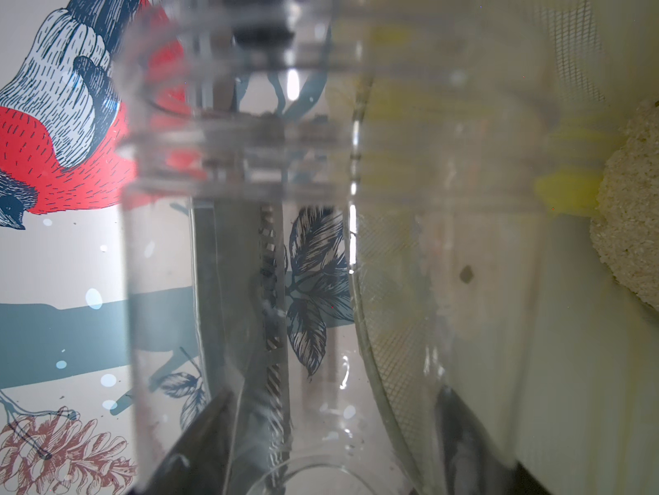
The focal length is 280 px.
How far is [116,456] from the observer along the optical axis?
387 mm

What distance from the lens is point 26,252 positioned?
0.334 meters

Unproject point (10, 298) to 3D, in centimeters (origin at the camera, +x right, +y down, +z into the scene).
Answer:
(-37.7, 5.7, 33.6)

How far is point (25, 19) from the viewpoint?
302mm

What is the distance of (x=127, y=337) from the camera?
375mm

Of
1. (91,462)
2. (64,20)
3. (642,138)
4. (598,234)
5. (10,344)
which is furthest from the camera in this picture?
(91,462)

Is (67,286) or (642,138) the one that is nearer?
(642,138)

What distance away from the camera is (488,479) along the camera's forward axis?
0.069 m

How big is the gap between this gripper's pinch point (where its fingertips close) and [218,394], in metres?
0.168

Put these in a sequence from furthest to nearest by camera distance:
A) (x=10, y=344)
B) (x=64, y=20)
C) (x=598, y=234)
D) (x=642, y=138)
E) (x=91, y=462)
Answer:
(x=91, y=462), (x=10, y=344), (x=64, y=20), (x=598, y=234), (x=642, y=138)

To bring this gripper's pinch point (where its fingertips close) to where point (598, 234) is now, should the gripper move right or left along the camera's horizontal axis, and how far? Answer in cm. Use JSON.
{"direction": "right", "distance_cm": 24.9}

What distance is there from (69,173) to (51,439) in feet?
1.038

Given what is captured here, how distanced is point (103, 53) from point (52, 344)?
13.25 inches

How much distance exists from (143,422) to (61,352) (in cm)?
13.4

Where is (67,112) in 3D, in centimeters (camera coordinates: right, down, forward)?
(-30.6, -14.7, 32.5)

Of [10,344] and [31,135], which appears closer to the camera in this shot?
[31,135]

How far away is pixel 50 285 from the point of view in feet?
1.132

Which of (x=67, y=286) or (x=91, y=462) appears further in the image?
(x=91, y=462)

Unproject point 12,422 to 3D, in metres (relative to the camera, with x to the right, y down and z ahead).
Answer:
(-0.389, 0.200, 0.351)

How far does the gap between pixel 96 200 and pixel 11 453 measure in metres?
0.311

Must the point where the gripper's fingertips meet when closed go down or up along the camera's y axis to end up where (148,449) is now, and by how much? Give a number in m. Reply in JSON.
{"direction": "down", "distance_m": 0.208}

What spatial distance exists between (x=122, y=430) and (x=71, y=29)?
470 mm

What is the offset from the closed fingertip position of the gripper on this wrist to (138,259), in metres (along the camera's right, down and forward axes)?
(-0.245, -0.034, 0.262)

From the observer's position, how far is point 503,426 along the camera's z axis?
0.637 feet

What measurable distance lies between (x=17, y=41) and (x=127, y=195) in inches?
7.03

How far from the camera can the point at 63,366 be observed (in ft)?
1.178

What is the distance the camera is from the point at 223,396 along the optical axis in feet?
0.702
